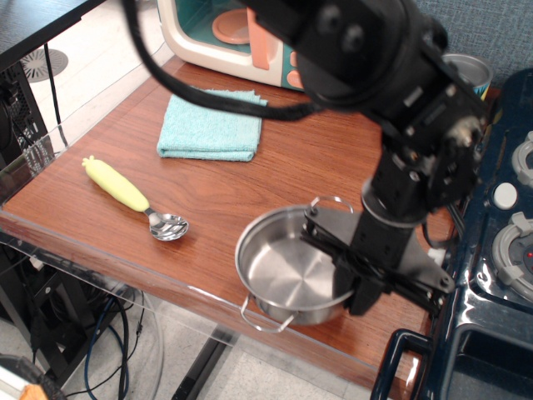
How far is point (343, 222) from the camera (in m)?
0.336
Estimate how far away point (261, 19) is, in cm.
15.7
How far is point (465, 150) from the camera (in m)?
0.240
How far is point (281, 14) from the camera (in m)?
0.140
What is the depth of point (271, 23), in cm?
15.4
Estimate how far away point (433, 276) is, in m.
0.314
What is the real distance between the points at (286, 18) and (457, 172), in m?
0.149
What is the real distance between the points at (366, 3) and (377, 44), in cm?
1.7
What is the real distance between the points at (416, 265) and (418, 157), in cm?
8.3
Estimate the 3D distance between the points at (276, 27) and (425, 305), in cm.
23.7
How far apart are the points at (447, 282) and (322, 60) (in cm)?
20.6
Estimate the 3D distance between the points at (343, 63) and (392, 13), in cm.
2.2
